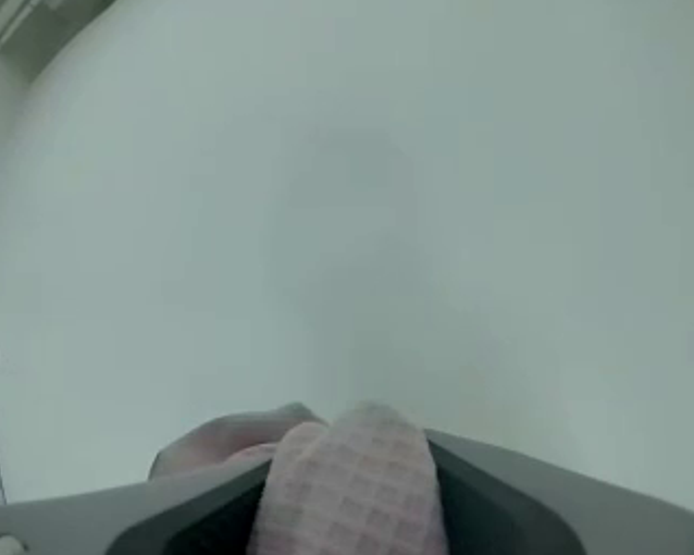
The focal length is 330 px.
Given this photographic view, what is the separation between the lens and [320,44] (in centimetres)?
50.4

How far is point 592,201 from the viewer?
32.6 cm

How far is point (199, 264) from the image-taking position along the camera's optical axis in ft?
1.705

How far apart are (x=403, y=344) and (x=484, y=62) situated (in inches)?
16.06

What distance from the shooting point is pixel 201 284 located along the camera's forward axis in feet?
1.678

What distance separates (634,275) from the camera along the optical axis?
0.299m

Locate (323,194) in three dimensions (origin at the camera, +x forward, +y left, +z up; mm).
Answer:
(455, 34, 117)

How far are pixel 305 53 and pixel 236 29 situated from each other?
235 millimetres

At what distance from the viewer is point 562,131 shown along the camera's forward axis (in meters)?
0.349

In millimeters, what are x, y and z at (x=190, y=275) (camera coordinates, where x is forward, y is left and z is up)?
(523, 264, 5)

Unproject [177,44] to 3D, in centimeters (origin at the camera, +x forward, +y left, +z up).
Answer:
(66.4, 41.8, 57.6)

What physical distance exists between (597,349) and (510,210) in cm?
18.9

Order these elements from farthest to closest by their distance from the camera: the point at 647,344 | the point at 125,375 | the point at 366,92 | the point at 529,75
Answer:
the point at 125,375 → the point at 366,92 → the point at 529,75 → the point at 647,344

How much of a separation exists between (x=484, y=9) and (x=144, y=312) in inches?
30.46

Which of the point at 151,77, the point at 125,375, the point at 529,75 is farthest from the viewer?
the point at 151,77

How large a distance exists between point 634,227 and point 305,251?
41.7 cm

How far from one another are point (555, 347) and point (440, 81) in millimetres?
381

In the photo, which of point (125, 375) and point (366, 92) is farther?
point (125, 375)

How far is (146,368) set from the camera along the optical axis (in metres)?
0.533

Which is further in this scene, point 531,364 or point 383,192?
point 383,192

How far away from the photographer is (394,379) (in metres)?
0.383

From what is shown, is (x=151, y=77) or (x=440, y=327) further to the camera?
(x=151, y=77)

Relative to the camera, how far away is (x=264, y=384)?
0.445 meters
